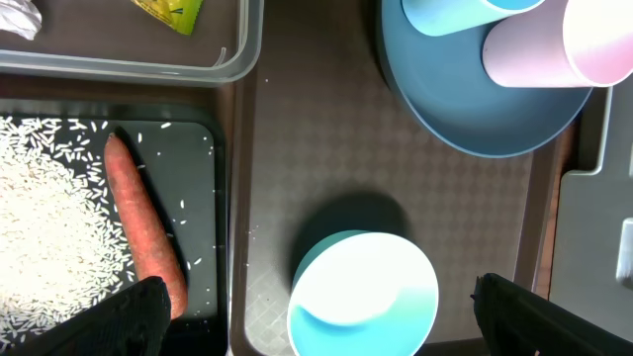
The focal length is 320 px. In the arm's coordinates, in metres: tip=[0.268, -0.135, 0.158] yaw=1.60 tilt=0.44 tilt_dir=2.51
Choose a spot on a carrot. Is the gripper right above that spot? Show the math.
Carrot: at (152, 251)
Where the gripper would land: (260, 197)
Error right in the image ≈ -0.075 m
Error up in the image ≈ -0.031 m
Image right, in the arm's axes = (cos(yaw), sin(yaw)) = (cos(1.60), sin(1.60)) = (-0.029, 1.000)
Image up, in the arm's axes = (-sin(yaw), cos(yaw)) = (-1.000, -0.029)
Move = error right * image right + error up * image up = -0.075 * (-0.029, 1.000) + (-0.031) * (-1.000, -0.029) = (0.033, -0.074) m
New position = tip + move = (0.268, -0.135) + (0.033, -0.074) = (0.301, -0.209) m
Distance to move = sqrt(0.033^2 + (-0.074)^2) = 0.081 m
Lined up (within 0.02 m)? 0.081 >= 0.02, so no
